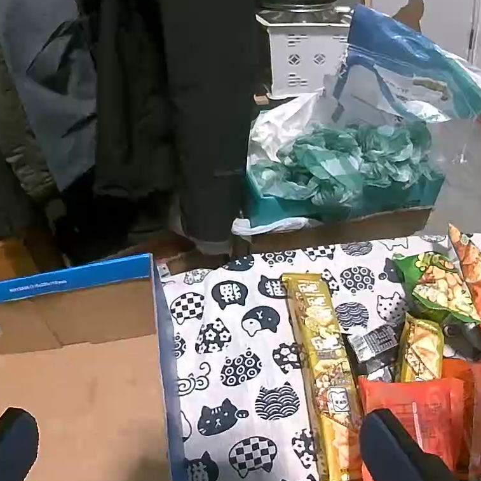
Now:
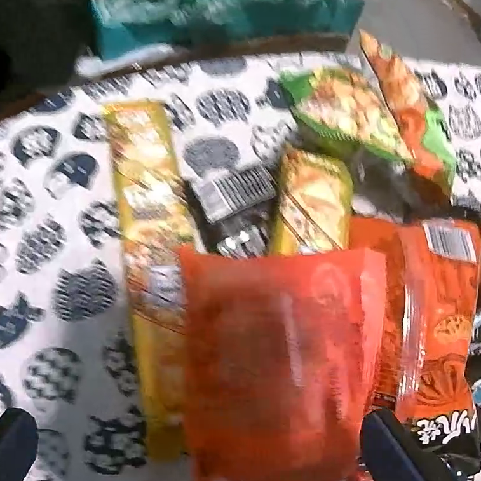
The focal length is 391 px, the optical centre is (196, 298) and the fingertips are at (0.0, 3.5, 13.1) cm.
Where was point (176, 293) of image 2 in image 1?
[344, 404]
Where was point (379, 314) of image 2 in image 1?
[460, 415]
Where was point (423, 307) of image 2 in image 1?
out of view
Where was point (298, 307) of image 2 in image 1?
[420, 410]
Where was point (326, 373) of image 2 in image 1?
[434, 445]
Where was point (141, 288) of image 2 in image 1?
[326, 400]
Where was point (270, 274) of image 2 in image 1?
[406, 392]
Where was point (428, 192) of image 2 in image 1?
out of view
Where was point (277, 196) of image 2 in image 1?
[400, 346]
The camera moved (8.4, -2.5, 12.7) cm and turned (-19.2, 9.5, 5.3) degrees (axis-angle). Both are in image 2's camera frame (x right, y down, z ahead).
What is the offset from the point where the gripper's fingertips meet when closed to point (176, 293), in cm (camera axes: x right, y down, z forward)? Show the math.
Match in image 1: (344, 404)
Lens distortion: too large to triangulate
Estimated depth: about 19.9 cm
Right of the camera = (x - centre x) * depth / focal length = (176 - 196) * 19.9 / 391 = -1.0 cm
Down from the camera = (y - centre y) * depth / focal length = (293 - 298) * 19.9 / 391 = -0.3 cm
Offset = (right, down, depth) - fingertips = (-1.0, -0.3, 19.9) - (0.0, 3.5, 13.1) = (-1.0, -3.8, 6.8) cm
Would closing now pinch that exact spot? no
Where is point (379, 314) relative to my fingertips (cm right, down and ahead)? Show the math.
Match in image 1: (460, 415)
Lens distortion: too large to triangulate
Estimated depth: about 16.7 cm
Right of the camera: about 8.5 cm
Down from the camera: about 0.8 cm
Offset = (right, down, depth) - fingertips = (8.5, 0.8, 16.7) - (0.0, 3.5, 13.1) = (8.5, -2.7, 3.6) cm
Would closing now pinch that exact spot? no
